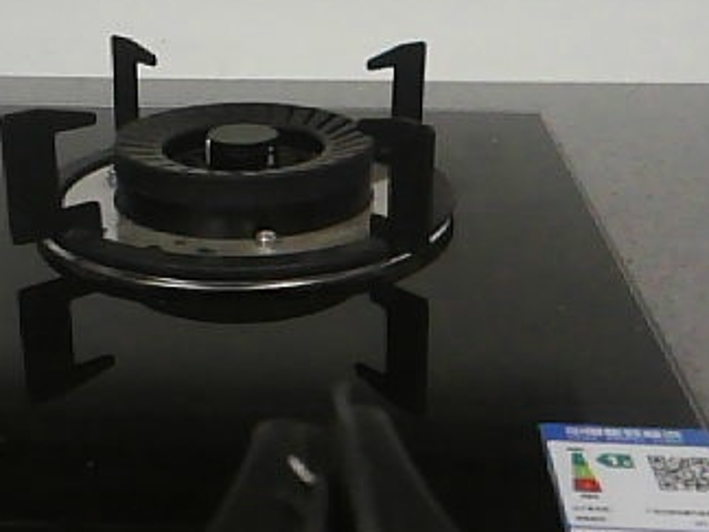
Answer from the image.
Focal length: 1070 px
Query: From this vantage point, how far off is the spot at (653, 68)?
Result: 28.4 inches
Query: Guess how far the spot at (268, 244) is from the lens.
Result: 15.6 inches
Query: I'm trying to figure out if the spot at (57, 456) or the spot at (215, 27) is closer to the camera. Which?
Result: the spot at (57, 456)
